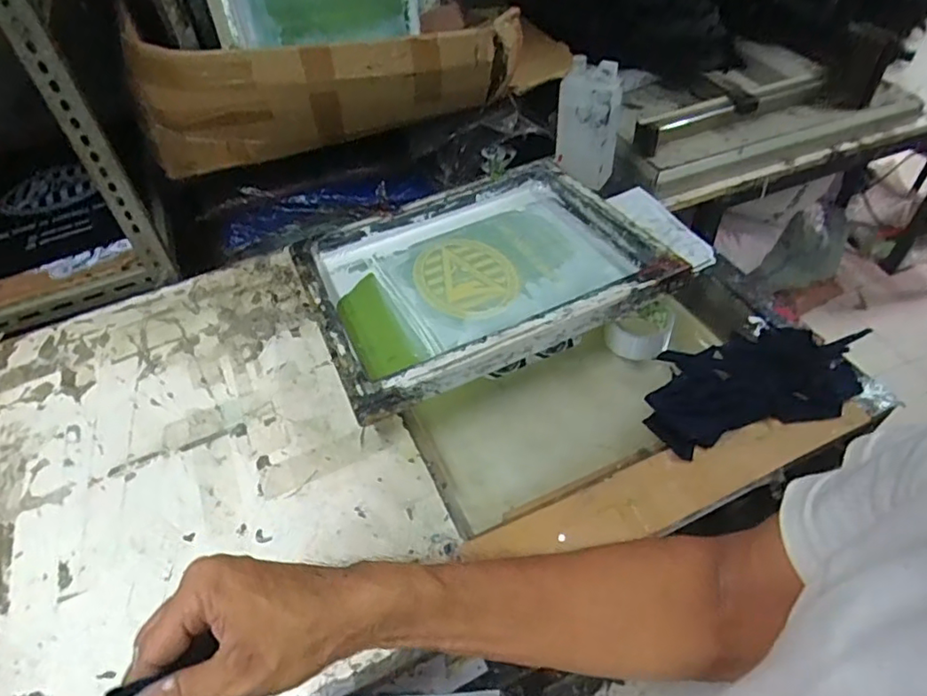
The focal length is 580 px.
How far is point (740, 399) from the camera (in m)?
0.75
